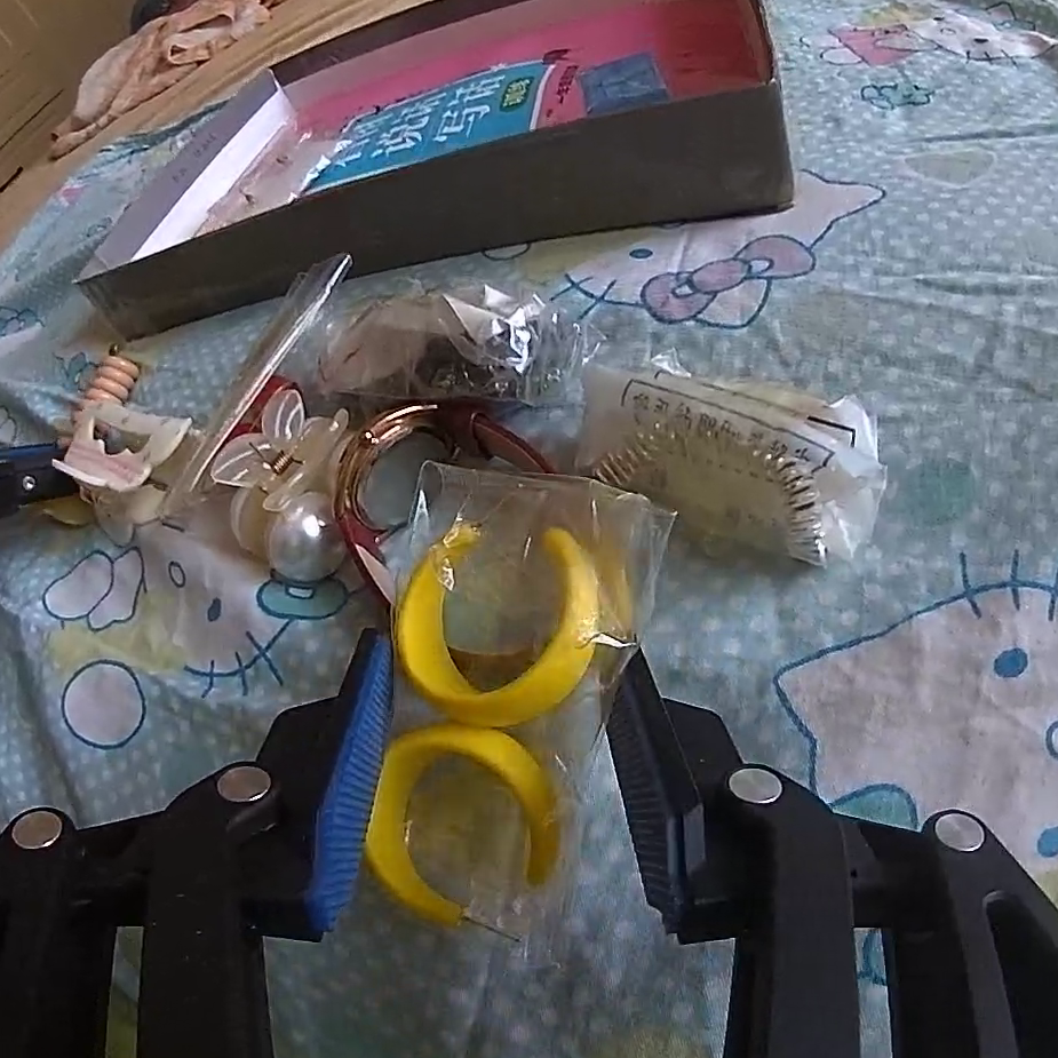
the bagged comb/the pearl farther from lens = The pearl.
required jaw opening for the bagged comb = 1.4 in.
